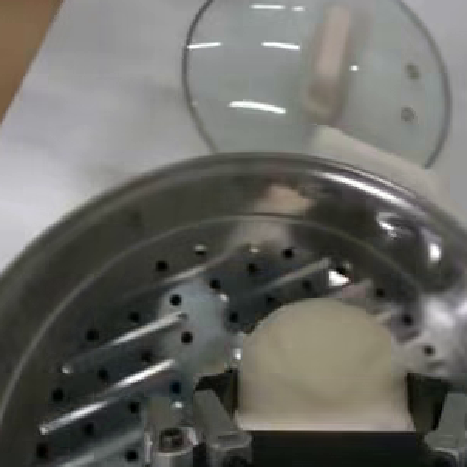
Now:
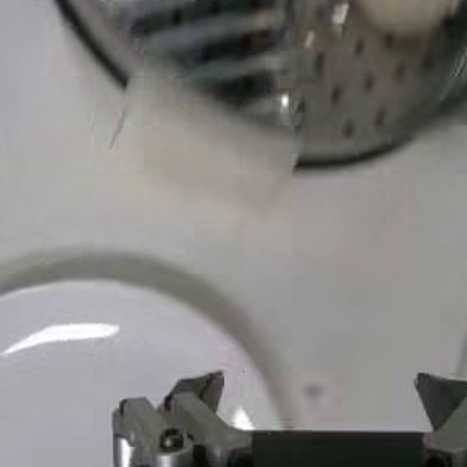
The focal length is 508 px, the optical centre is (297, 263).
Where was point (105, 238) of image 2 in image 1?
out of view
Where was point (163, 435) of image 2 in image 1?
on the gripper
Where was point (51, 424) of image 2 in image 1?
out of view
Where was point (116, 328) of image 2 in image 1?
out of view
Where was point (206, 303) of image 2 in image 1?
out of view
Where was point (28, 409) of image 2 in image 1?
out of view
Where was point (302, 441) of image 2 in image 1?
on the gripper
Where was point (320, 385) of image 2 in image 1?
out of view
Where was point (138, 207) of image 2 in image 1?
out of view
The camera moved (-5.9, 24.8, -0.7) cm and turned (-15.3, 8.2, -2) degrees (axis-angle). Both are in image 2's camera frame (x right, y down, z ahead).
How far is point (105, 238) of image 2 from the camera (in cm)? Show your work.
In image 1: out of view, so can't triangulate
Depth by eye ≈ 39.9 cm
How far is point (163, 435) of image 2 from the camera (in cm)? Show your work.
In image 1: it moves with the camera, so can't triangulate
Depth by eye ≈ 14.7 cm
